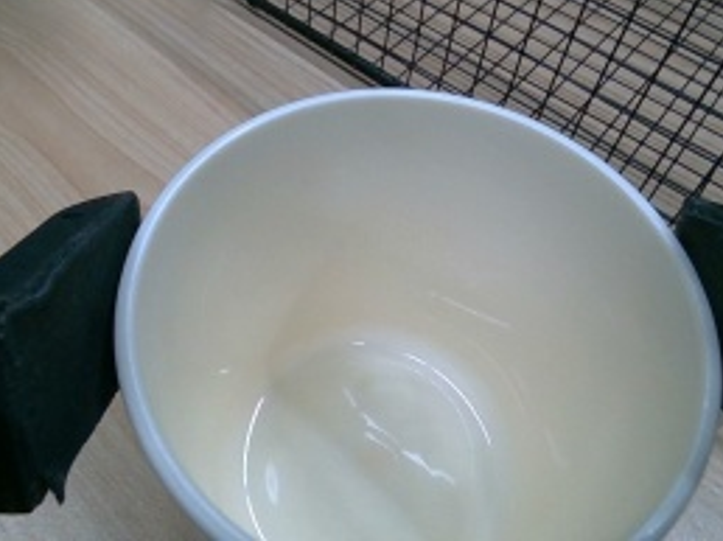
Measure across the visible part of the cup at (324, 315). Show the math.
Physical span ≈ 7.9 cm
Endpoints: (116, 315), (710, 315)
Span in the image = 710 − 116 = 594 px
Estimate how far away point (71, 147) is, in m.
0.218
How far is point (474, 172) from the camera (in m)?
0.105
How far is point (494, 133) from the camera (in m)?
0.101
